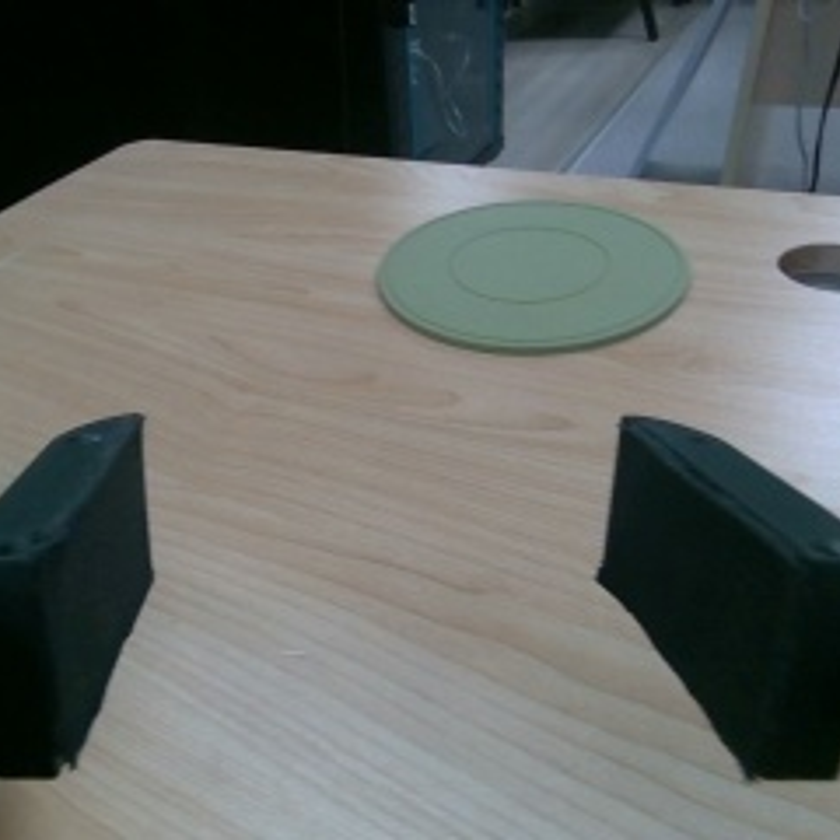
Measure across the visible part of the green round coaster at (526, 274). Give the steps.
Actual span ≈ 15.6 cm
Opposite edges: (379, 278), (687, 278)
Span in pixels = 687 - 379 = 308 px
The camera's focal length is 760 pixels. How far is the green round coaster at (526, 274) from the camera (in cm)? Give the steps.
Distance from the camera = focal length * actual span / span in pixels = 760 * 15.6 / 308 = 38.5 cm
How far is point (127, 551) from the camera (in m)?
0.090
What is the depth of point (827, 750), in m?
0.071
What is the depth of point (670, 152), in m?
1.870
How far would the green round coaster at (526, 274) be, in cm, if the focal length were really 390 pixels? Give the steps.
Distance from the camera = focal length * actual span / span in pixels = 390 * 15.6 / 308 = 19.8 cm
